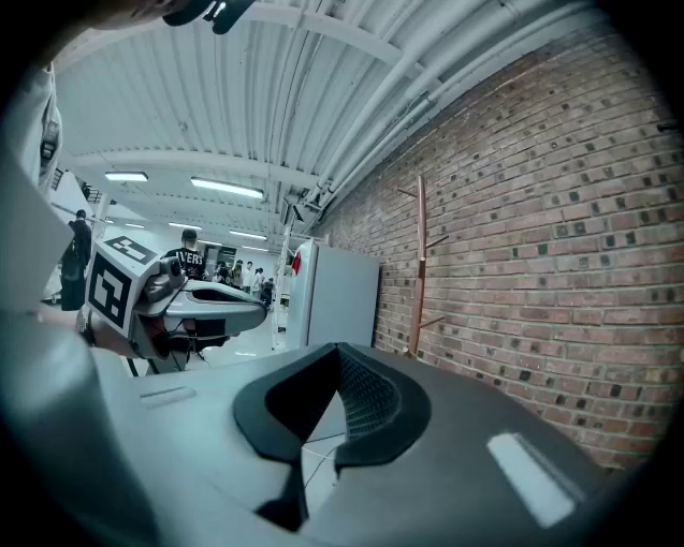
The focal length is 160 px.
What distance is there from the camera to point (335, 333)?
1.00 meters

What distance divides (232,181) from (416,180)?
121.69 inches

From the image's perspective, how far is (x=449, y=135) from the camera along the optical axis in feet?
2.30

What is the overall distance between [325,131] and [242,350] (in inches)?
114.47

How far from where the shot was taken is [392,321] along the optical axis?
41.75 inches

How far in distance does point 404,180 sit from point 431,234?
538 mm

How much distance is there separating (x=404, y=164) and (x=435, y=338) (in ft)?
4.12

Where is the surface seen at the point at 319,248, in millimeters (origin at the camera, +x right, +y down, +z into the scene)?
(-137, -153, 965)

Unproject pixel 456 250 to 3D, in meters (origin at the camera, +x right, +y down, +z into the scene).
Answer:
(0.568, -0.112, 0.697)

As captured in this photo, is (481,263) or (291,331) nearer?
(481,263)

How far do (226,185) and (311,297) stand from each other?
2.35 meters

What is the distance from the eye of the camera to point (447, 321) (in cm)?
70.4

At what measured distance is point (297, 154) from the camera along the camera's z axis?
181.8 cm

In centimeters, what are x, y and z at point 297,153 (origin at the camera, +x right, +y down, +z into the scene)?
(-58.3, -158.5, 180.1)

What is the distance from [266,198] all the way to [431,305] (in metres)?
2.84

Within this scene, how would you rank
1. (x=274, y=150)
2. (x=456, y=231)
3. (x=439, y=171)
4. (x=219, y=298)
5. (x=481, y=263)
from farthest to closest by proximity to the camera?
1. (x=274, y=150)
2. (x=439, y=171)
3. (x=456, y=231)
4. (x=481, y=263)
5. (x=219, y=298)

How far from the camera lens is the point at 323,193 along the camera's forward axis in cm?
219.6

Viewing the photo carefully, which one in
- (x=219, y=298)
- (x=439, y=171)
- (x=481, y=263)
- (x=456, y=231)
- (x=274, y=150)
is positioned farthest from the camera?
(x=274, y=150)

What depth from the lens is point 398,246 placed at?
1091 millimetres

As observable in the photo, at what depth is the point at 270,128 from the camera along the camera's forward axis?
4.461 feet

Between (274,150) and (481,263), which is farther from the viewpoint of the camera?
(274,150)

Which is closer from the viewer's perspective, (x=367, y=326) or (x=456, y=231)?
(x=456, y=231)

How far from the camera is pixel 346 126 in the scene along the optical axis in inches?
52.19
